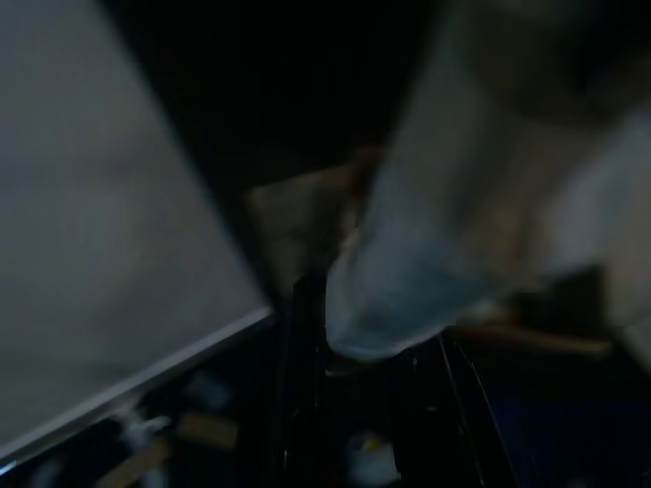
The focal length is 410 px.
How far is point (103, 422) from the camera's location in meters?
0.662

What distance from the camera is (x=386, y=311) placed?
2.78 inches

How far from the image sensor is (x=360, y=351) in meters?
0.079

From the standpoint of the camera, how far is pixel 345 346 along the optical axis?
7.9 cm

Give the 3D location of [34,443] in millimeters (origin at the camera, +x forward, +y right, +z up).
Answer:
(613, -449, -306)

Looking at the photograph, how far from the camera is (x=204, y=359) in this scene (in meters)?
0.692

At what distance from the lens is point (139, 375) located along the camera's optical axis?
636 mm

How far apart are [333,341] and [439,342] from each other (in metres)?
0.021

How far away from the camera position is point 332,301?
3.17 inches

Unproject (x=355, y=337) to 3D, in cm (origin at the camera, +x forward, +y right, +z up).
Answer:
(7.7, 0.5, -1.8)

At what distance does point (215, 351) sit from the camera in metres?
0.687

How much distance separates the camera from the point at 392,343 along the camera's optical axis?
0.076 meters

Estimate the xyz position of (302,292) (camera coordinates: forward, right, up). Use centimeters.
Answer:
(8.3, -0.5, -1.0)

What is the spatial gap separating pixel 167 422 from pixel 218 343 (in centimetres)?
15.3
